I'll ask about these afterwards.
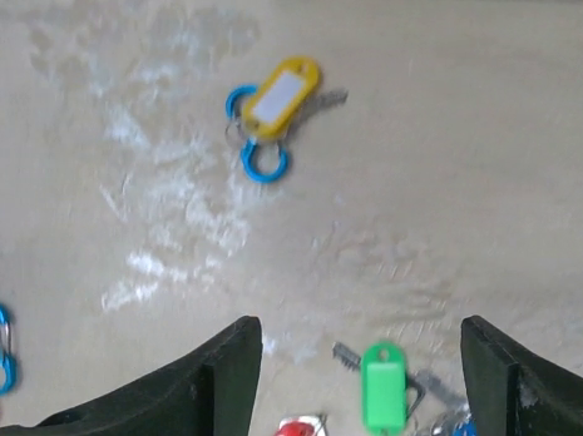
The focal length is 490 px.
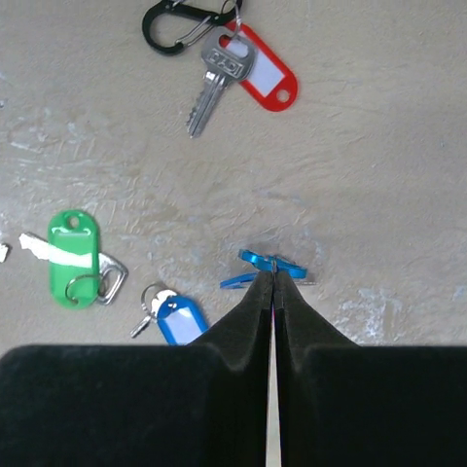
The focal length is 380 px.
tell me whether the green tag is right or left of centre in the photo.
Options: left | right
left

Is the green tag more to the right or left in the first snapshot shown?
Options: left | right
right

